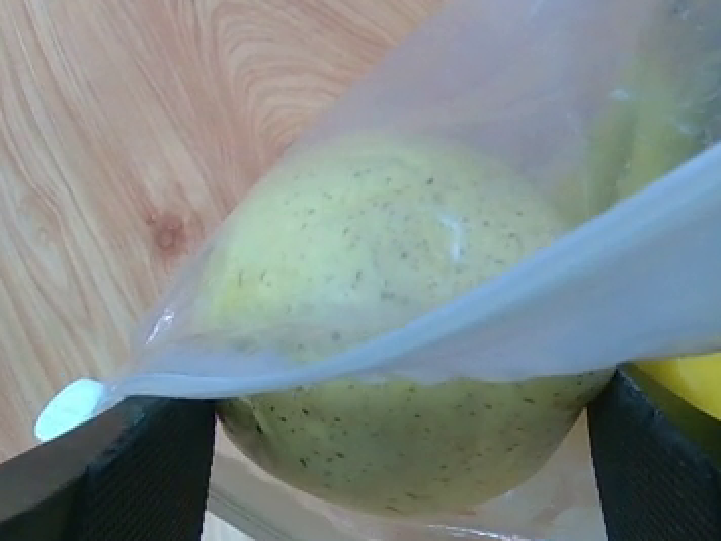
The camera sees the spot at pixel x=353, y=17 at a depth of 26 centimeters.
The distance between the lens and the spot at pixel x=284, y=347 is 12 centimeters.
Seen from the camera, the spot at pixel x=474, y=394 lies at a depth of 12 centimeters.
The camera sees the spot at pixel x=203, y=225 at a depth of 25 centimeters.
The spot at pixel x=665, y=495 is at a depth of 11 centimeters.
Relative to the camera, the spot at pixel x=100, y=525 sits at a depth of 9 centimeters.
The camera is separated from the spot at pixel x=156, y=511 by 11 centimeters.
